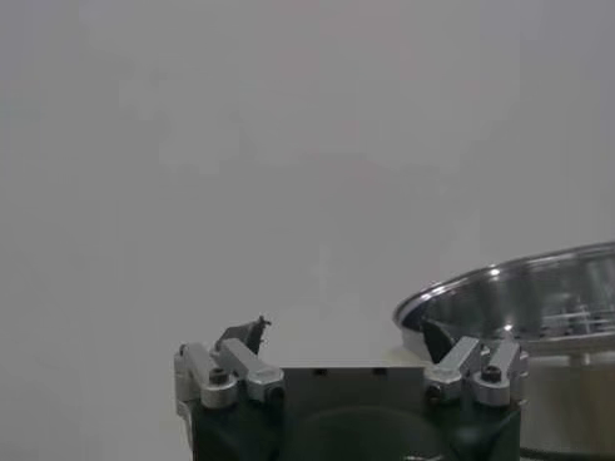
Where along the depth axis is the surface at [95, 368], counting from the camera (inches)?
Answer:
23.0 inches
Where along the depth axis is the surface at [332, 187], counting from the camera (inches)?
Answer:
24.7 inches
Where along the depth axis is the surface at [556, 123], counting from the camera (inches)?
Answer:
27.3 inches
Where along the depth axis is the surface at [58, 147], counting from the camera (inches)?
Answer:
22.4 inches
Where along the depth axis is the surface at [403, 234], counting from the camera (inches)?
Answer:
25.4 inches
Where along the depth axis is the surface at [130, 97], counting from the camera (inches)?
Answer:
22.8 inches
